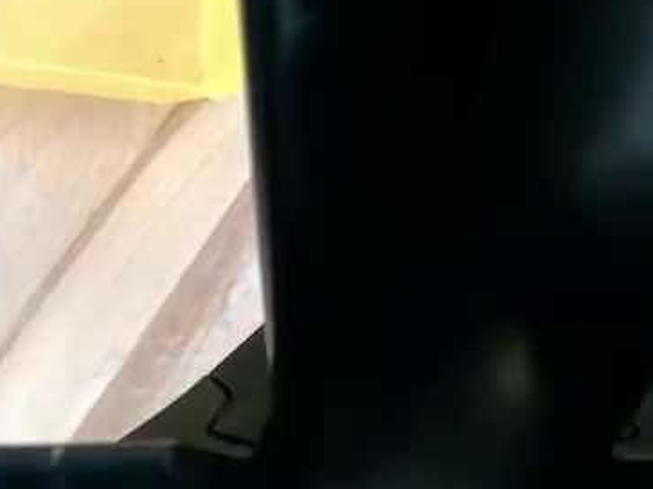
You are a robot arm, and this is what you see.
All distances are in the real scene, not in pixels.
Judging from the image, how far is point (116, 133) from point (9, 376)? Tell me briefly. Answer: Approximately 109 millimeters.
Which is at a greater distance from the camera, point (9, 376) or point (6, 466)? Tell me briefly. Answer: The farther one is point (9, 376).
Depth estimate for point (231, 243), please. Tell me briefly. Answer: Maybe 275 millimeters.
